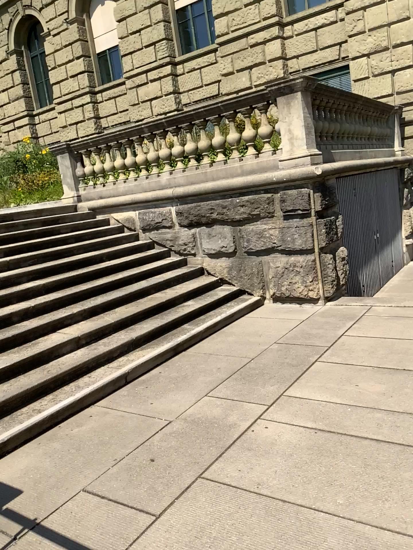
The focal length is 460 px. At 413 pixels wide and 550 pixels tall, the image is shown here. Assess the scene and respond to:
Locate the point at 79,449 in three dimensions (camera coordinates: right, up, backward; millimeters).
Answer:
(-869, -1244, -3162)

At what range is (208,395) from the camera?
376cm

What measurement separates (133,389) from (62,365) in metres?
0.76

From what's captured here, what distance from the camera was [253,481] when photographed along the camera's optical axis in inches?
100

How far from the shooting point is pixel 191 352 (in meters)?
4.89

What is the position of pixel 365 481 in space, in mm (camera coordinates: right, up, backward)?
(848, -1124, -2424)

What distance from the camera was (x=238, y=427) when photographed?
10.4ft

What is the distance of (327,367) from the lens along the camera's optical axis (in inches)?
158

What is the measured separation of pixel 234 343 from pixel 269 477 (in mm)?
2439

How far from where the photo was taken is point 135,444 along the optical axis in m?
3.12

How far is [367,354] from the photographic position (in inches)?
166

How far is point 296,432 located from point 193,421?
0.77 m

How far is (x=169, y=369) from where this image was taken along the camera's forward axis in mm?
4488

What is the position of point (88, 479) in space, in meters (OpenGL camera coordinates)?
(-0.72, -1.28, -2.80)

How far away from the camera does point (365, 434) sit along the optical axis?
9.47 feet

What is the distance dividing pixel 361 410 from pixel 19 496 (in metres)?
2.28
